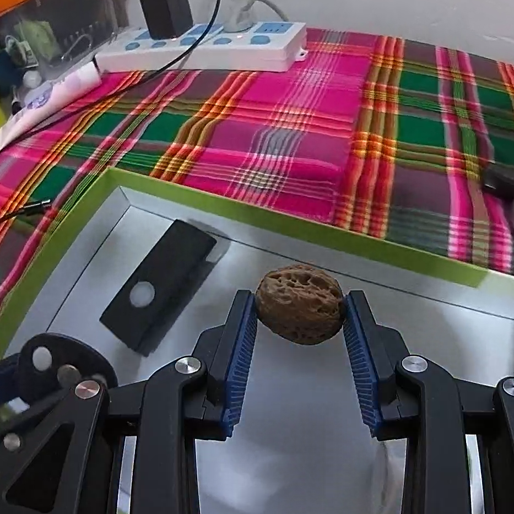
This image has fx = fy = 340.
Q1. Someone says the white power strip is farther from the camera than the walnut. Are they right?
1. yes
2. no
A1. 1

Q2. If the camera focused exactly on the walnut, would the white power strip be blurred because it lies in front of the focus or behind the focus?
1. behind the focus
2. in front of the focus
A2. 1

